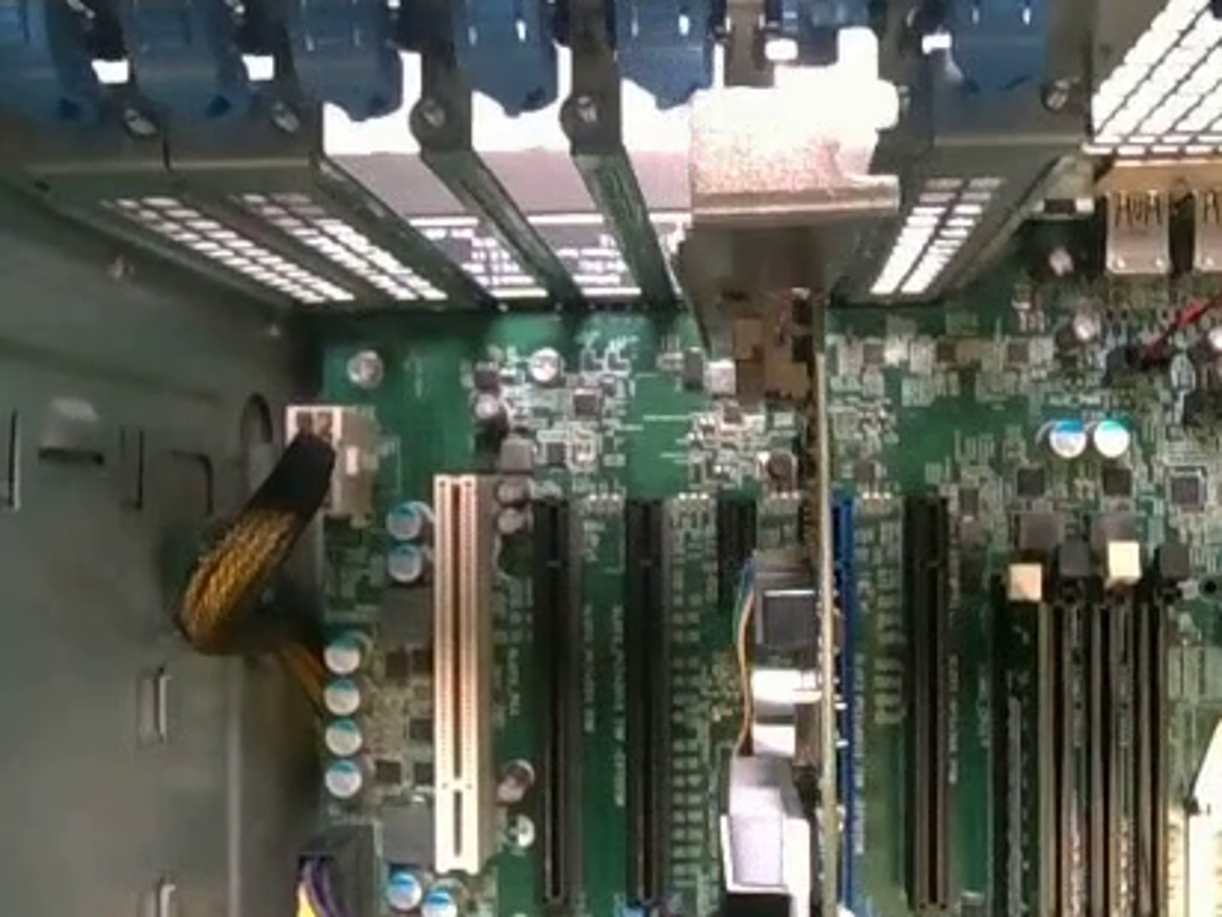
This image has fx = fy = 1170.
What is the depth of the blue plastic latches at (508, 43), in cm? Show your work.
Actual span ≈ 1.2 cm
Edges: (460, 52), (553, 36)
Span in pixels = √((553 − 460)² + (52 − 36)²) = 94 px
Depth = focal length × actual span / span in pixels = 1170 × 1.2 / 94 = 14.9 cm
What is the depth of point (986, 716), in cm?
25.9
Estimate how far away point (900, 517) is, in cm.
26.0
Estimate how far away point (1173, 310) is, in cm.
25.6
